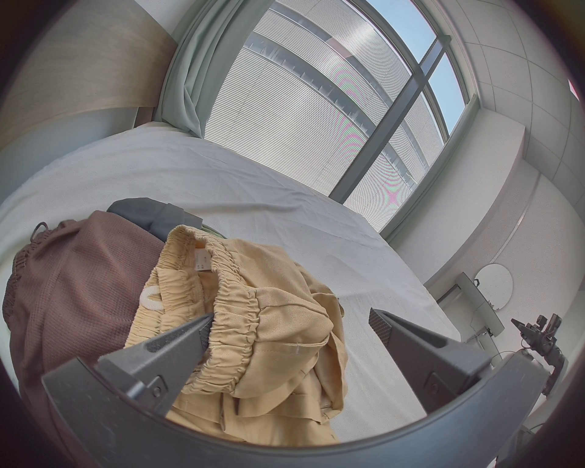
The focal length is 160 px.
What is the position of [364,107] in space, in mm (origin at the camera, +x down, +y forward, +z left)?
(-1078, 1041, -618)

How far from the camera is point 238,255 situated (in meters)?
0.143

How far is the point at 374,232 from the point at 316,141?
0.935 metres

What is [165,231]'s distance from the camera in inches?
6.65

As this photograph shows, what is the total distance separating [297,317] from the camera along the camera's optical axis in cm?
10.4

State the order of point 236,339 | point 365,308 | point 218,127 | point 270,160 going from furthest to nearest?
1. point 270,160
2. point 218,127
3. point 365,308
4. point 236,339

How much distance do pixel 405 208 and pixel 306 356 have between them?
218.1 cm

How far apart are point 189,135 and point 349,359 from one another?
1.126 m

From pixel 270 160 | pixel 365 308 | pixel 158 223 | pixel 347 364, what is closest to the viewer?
pixel 158 223

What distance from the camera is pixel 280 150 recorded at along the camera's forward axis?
1093mm

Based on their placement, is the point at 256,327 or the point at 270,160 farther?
the point at 270,160

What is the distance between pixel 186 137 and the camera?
64.7 cm

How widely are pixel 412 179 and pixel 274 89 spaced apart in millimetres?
1796

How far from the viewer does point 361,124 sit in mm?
1145

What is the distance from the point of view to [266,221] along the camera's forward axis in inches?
16.85

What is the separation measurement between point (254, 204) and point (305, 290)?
0.342 m

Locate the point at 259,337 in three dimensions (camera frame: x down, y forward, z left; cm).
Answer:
(6.5, 8.6, 2.0)

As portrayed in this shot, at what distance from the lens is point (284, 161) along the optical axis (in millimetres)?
1165

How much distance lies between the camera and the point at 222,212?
0.347 m

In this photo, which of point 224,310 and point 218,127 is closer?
point 224,310

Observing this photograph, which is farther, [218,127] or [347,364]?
[218,127]

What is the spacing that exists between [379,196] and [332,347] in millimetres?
1809

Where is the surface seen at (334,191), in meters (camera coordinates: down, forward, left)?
(-0.433, 1.524, -0.426)
